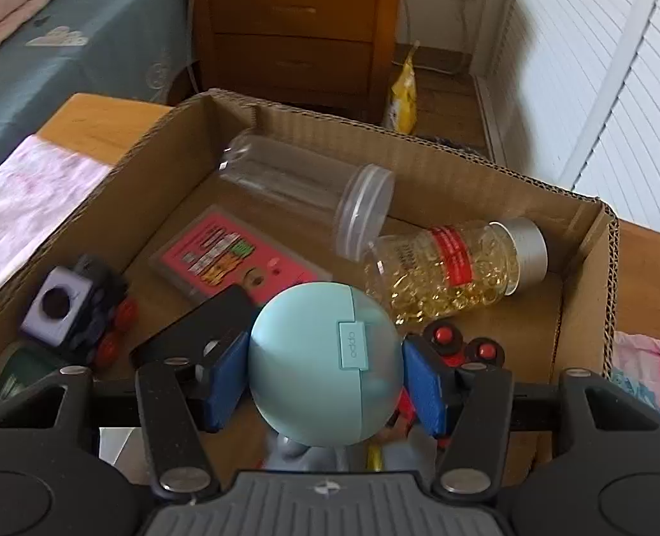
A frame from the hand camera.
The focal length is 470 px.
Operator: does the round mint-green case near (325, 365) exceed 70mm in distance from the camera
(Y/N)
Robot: Y
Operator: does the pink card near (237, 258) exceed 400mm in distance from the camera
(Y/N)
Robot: N
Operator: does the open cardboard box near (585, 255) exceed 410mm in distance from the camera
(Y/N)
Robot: N
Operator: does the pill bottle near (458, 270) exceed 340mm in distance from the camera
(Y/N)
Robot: N
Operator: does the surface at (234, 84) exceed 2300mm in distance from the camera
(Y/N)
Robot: N
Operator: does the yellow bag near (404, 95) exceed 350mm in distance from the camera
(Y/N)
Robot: Y
